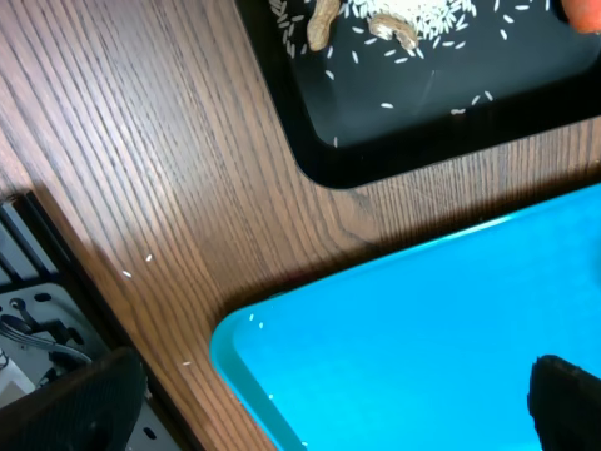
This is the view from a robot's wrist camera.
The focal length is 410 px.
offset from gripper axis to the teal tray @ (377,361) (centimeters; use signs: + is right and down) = [3.2, 17.2]
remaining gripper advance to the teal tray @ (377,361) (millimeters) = 178
